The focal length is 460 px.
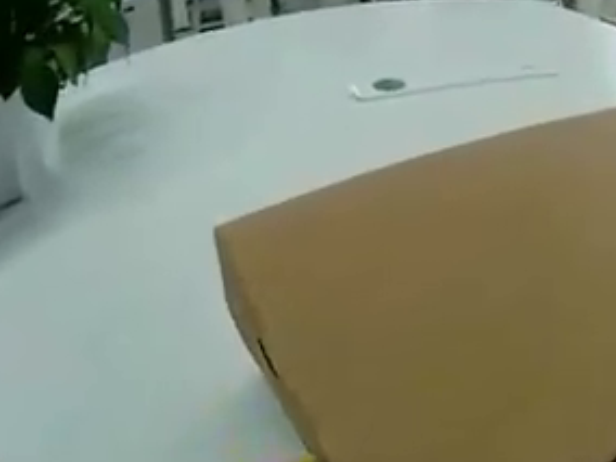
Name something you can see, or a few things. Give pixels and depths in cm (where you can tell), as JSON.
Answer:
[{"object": "white table", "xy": [22, 350]}, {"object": "closed brown cardboard shoe box", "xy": [521, 306], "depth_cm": 12.1}, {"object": "small round port", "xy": [389, 87], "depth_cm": 52.9}]

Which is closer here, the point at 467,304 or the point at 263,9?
the point at 467,304

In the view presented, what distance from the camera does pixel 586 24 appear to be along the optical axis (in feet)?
2.660

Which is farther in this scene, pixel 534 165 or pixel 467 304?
pixel 534 165

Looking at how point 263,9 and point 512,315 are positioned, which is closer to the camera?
point 512,315

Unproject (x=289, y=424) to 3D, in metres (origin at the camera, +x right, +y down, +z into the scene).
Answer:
(-0.014, 0.093, 0.213)

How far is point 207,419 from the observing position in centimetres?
22.4

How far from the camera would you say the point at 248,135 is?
47.4 cm

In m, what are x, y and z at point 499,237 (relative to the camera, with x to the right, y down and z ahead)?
(0.065, 0.002, 0.146)

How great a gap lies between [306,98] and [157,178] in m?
0.204

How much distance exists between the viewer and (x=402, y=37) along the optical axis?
0.717 m

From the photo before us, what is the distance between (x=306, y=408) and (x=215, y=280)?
8.05 inches

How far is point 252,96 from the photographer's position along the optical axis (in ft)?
1.862

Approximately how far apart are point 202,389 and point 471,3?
3.472ft

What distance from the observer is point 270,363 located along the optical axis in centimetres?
12.6

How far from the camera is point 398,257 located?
146mm

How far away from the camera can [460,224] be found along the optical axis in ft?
0.506

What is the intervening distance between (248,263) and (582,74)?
599 mm
